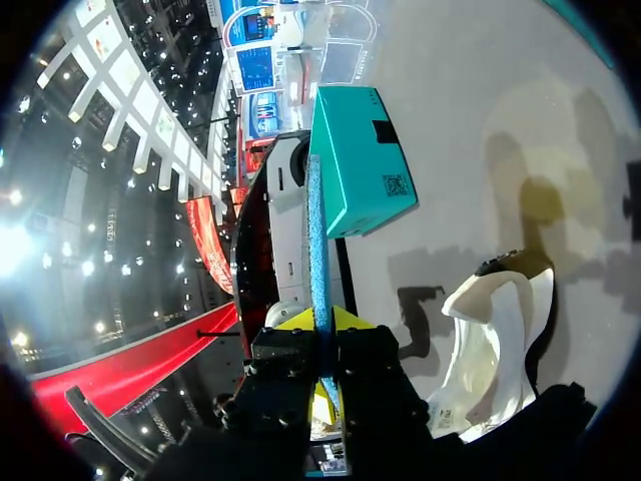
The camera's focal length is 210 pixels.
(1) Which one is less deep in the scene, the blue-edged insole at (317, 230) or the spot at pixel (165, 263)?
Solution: blue-edged insole at (317, 230)
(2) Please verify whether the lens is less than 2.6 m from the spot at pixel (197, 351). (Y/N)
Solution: N.
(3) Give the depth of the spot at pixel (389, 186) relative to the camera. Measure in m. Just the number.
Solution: 0.36
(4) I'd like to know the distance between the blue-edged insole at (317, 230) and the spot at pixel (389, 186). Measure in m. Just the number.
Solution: 0.29
